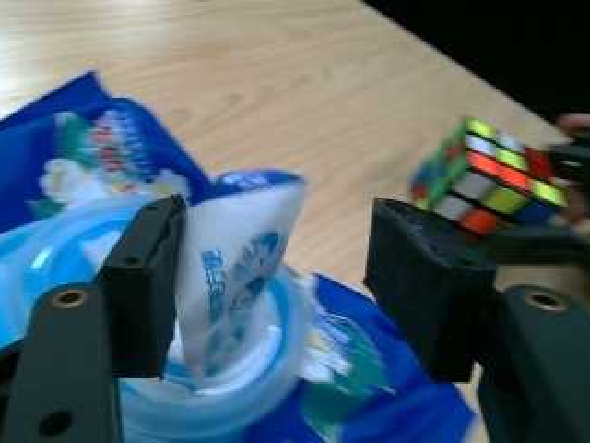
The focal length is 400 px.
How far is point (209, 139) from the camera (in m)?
0.26
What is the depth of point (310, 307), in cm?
15.3
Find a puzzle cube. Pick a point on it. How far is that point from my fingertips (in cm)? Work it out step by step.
Where the fingertips would meet: pixel (273, 228), depth ≈ 11.2 cm
Puzzle cube: pixel (480, 181), depth ≈ 21.4 cm
Ahead = object depth - fingertip depth = 21.4 - 11.2 = 10.2 cm
Right of the fingertips ≈ 12.1 cm
Down from the fingertips ≈ -2.3 cm
Straight-line distance = √(ahead² + right² + down²) = √(10.2² + 12.1² + (-2.3)²) = 16.0 cm
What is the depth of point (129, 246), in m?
0.08
